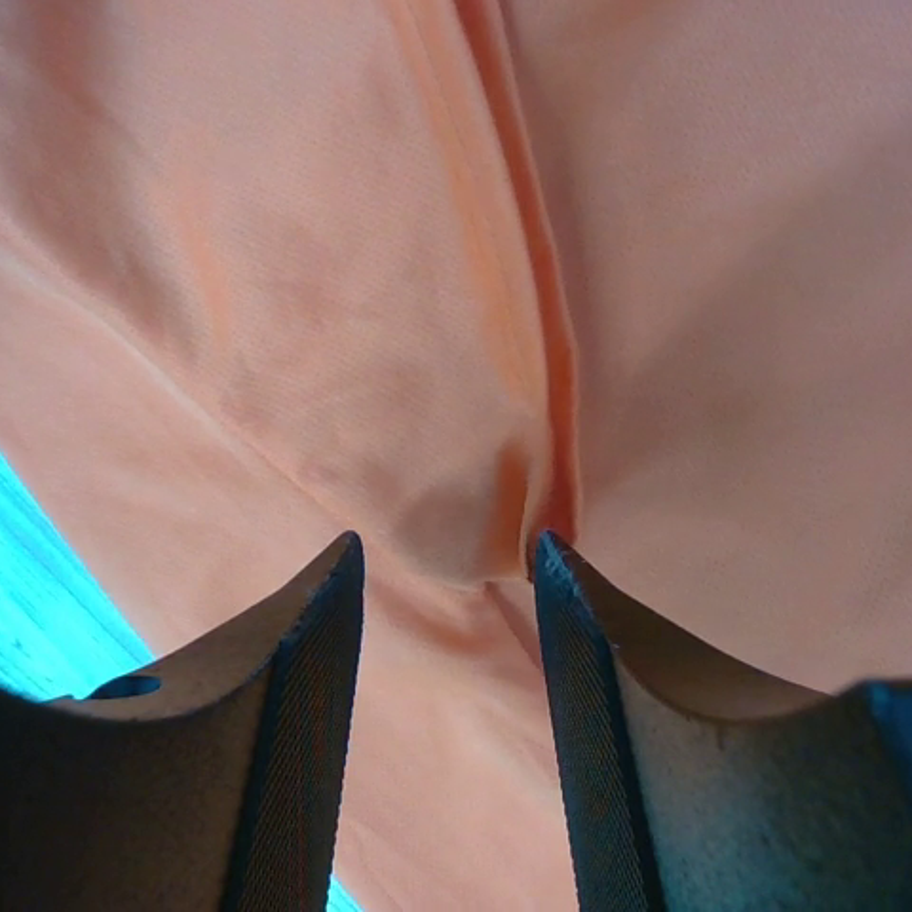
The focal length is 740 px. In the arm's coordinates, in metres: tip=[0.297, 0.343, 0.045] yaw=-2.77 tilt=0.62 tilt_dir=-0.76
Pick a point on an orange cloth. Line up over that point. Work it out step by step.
Orange cloth: pixel (688, 285)
Spot straight below the gripper: (472, 522)
Offset right in the picture ≈ 0.041 m
Offset up in the picture ≈ 0.052 m
Picture right, in the arm's axes = (cos(yaw), sin(yaw)) = (cos(-2.77), sin(-2.77)) = (-0.932, -0.363)
Picture up, in the arm's axes = (-sin(yaw), cos(yaw)) = (0.363, -0.932)
Move = offset right · picture right + offset up · picture up = 0.041 · (-0.932, -0.363) + 0.052 · (0.363, -0.932) = (-0.019, -0.063) m
Goal = tip + move = (0.297, 0.343) + (-0.019, -0.063) = (0.278, 0.280) m
Distance to move = √((-0.019)² + (-0.063)²) = 0.066 m
Already lined up (within 0.02 m)? 0.066 ≥ 0.02, so no
